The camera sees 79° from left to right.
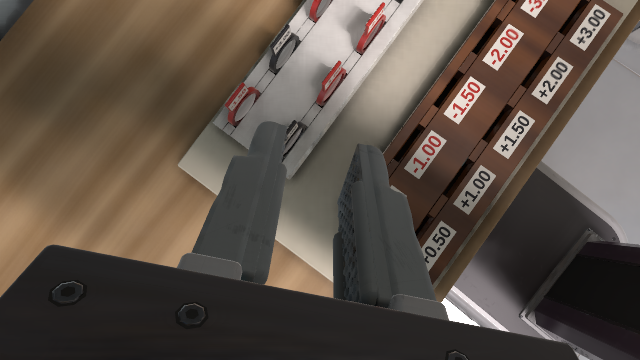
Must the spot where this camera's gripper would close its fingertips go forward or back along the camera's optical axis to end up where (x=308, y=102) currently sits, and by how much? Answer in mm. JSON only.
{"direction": "forward", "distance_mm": 197}

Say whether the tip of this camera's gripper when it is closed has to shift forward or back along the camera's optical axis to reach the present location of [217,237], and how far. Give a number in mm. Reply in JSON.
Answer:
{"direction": "back", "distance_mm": 67}

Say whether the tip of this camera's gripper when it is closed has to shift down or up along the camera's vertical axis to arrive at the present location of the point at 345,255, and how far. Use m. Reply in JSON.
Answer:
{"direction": "down", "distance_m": 0.030}

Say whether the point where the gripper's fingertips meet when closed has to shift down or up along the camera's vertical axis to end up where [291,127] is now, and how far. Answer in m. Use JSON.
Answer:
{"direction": "up", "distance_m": 0.035}

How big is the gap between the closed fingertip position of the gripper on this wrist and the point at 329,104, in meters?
0.206

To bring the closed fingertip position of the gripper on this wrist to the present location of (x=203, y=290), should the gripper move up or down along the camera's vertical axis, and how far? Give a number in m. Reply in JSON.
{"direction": "down", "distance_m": 0.024}

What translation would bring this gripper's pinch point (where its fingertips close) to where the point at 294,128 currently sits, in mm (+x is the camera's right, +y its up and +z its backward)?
(-18, 35, -161)

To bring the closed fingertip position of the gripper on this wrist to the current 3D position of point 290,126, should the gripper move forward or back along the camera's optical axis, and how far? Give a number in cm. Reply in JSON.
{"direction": "forward", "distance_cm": 15.4}

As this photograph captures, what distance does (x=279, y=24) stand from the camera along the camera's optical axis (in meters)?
0.385

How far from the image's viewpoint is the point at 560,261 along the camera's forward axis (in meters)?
0.916

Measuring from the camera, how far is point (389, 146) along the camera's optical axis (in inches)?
13.52

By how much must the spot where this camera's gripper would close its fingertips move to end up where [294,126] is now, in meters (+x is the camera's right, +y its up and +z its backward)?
(-0.018, 0.036, -0.156)

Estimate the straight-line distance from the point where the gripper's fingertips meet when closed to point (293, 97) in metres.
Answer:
0.210

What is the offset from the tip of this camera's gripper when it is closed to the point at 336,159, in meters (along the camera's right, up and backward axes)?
(0.018, 0.013, -0.211)

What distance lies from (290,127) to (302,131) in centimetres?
4.3

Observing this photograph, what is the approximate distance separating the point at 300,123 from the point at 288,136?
2.4 cm

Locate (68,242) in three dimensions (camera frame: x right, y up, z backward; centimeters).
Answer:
(-23.9, -5.9, -37.1)

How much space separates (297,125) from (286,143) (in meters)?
0.018

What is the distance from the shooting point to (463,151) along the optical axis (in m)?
0.341

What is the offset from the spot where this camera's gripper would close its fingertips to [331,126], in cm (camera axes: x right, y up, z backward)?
(1.3, 4.4, -21.4)
